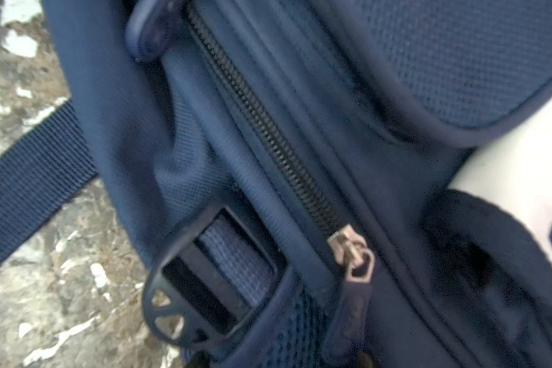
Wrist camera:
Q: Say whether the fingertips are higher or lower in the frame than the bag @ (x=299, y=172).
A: lower
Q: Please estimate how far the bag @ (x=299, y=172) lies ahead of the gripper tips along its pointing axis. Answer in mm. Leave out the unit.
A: 11
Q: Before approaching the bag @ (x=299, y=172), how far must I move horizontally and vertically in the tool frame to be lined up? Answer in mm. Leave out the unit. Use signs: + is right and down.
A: [6, -53]
